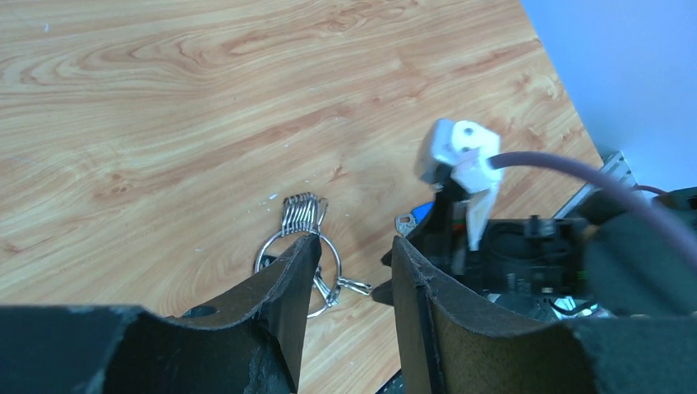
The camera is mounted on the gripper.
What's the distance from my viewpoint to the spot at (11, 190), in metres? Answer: Maybe 0.24 metres.
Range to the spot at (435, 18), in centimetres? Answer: That's 51 centimetres.
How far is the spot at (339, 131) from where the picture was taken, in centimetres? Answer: Roughly 39 centimetres.
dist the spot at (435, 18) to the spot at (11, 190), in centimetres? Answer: It comes to 51 centimetres.
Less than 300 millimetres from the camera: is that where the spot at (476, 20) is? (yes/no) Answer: No
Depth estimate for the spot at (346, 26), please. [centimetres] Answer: About 42 centimetres.
